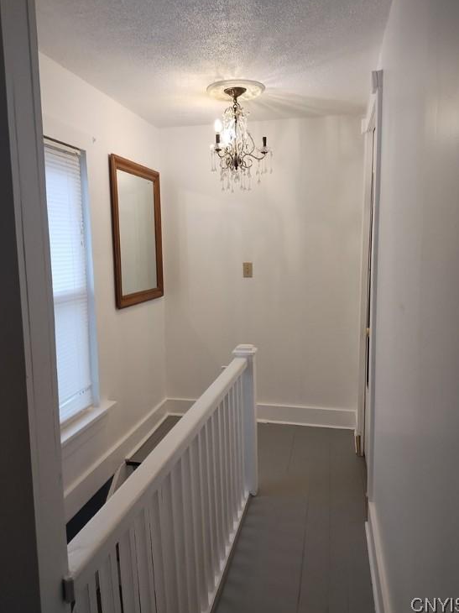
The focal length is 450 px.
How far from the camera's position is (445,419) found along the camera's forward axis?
0.87 m

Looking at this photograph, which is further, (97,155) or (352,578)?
(97,155)

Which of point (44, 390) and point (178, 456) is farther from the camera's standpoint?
point (178, 456)

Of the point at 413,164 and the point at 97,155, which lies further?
the point at 97,155

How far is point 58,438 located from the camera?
804 mm

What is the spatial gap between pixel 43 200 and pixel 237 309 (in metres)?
3.00

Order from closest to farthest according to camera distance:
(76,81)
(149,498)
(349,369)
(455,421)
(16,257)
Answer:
(16,257) → (455,421) → (149,498) → (76,81) → (349,369)

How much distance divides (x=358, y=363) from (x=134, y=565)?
2.50 metres

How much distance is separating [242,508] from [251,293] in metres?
1.72

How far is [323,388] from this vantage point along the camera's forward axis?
11.9ft

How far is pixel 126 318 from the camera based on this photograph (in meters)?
3.13

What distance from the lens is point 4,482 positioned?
0.73 m

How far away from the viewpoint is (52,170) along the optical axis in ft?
7.60

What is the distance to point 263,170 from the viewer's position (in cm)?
347

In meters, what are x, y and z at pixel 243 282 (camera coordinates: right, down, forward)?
(0.12, -0.20, 3.67)

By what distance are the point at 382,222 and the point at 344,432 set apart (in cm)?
204

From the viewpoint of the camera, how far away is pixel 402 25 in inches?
58.2

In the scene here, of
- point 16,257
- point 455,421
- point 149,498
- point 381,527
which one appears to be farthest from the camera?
point 381,527

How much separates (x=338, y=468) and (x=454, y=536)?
2278 millimetres

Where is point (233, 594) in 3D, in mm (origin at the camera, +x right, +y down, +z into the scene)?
(18, 1221, 1912)

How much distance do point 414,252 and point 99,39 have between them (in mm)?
1696

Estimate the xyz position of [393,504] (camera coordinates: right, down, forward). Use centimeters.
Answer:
(57, 68, 156)

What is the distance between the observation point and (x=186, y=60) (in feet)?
7.28
